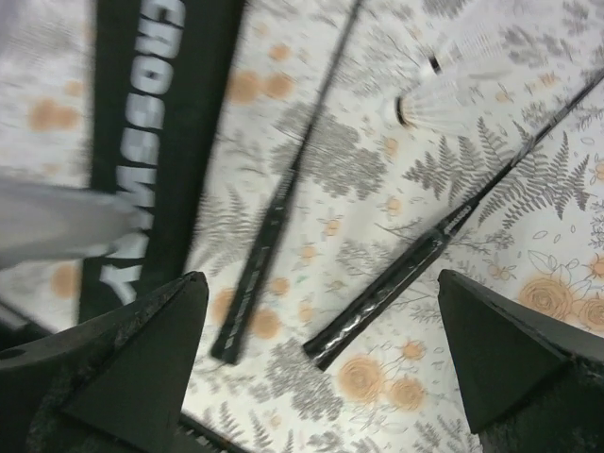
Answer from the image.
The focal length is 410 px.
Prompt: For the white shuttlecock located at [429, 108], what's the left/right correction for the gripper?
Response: 10.2 cm to the right

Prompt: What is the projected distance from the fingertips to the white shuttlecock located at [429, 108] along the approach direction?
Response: 25.8 cm

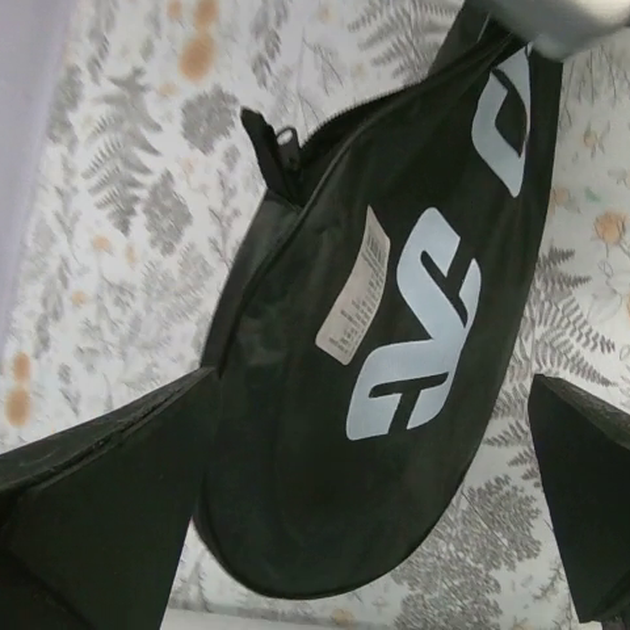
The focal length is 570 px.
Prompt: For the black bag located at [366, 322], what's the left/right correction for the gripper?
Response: 0.3 cm to the left

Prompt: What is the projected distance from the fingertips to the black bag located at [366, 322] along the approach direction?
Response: 6.3 cm

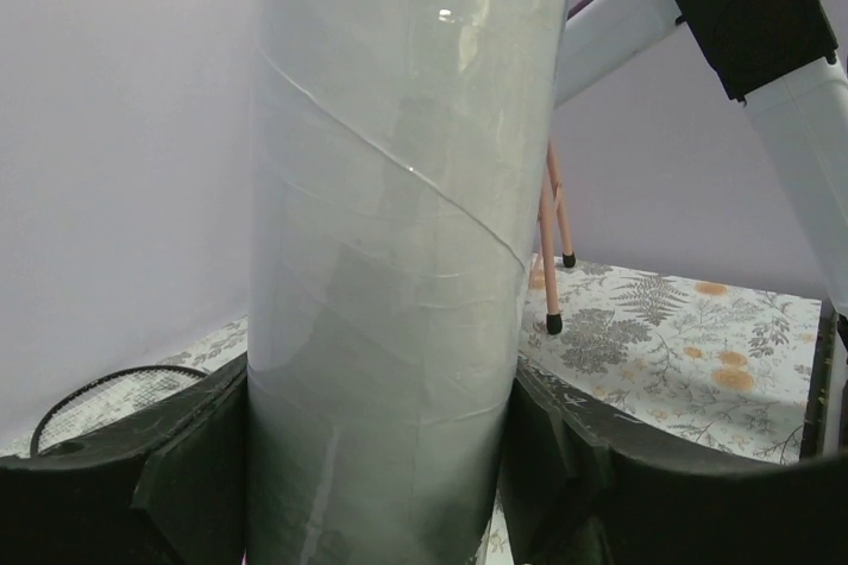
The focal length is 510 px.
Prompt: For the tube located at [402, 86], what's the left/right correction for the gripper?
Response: 0.4 cm to the right

